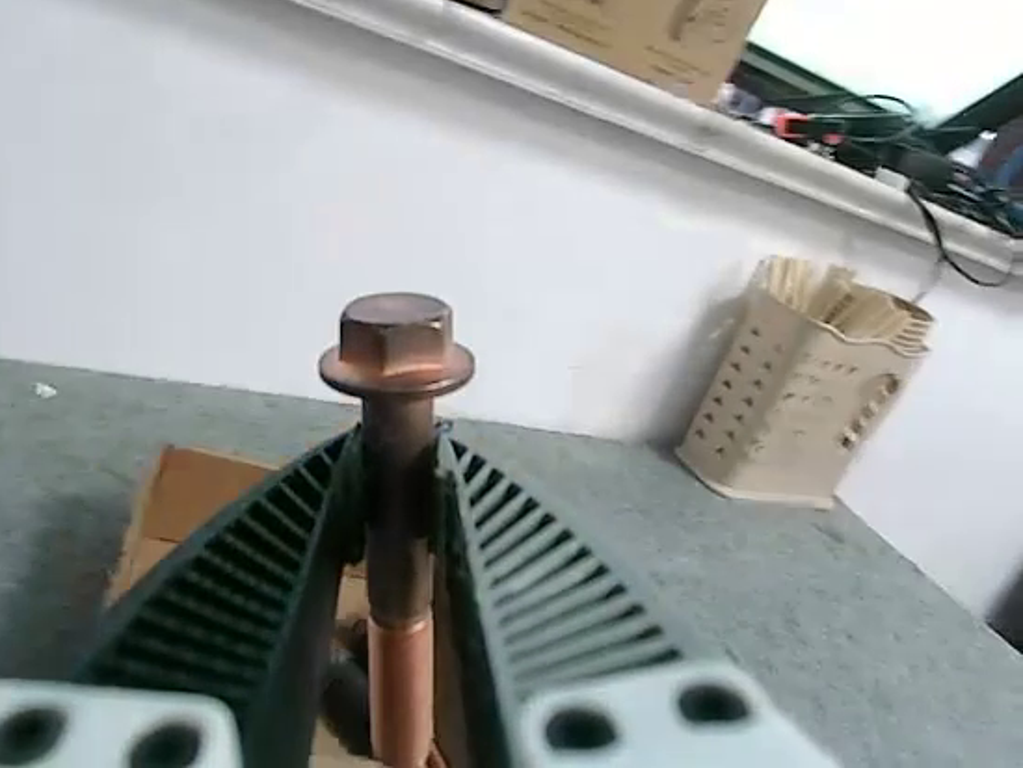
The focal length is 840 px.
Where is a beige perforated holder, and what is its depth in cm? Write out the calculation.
Location: (802, 391)
Opposite edges: (748, 496), (856, 286)
Span in pixels = √((856 − 748)² + (496 − 286)²) = 236 px
Physical span ≈ 18.9 cm
Distance from the camera = focal length × physical span / span in pixels = 840 × 18.9 / 236 = 67.3 cm
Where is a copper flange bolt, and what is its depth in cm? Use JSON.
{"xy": [397, 357], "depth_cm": 11.7}
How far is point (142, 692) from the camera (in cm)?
7.8
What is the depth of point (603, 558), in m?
0.096
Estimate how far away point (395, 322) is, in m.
0.116
